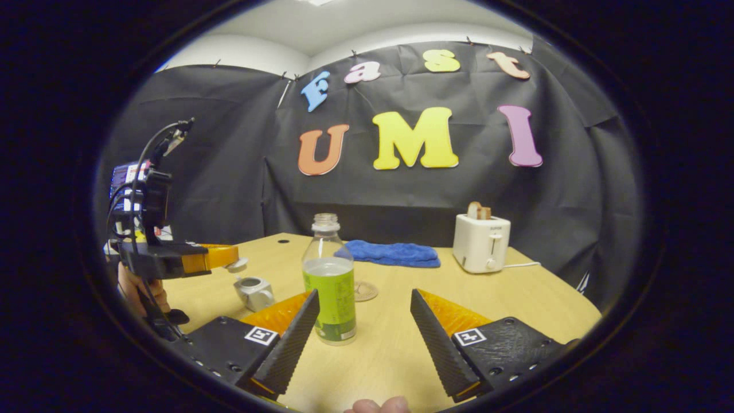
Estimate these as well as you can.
**How far is pixel column 446, row 194 from pixel column 277, row 269? (Unit: cm) Leave out the unit.**
66.4

**Which sits in front relative to the camera, the light wooden table at column 401, row 344 or pixel column 277, row 269?**
light wooden table at column 401, row 344

**Report the point-to-point distance between the light wooden table at column 401, row 344 and pixel column 521, row 245. (Unit: cm) Leave out the unit.**
64.4

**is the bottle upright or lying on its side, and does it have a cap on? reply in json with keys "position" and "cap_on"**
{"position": "upright", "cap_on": false}

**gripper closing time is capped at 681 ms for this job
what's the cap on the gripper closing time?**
681 ms

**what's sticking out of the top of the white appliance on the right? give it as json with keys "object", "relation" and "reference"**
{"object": "bread slices", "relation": "in", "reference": "white toaster"}

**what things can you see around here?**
there's a table with a bottle, a toaster, a blue cloth and a small silvery object, plus colourful letters on a black backdrop and two grippers.

**Is pixel column 406, row 264 less than 30cm from the camera?**
No.

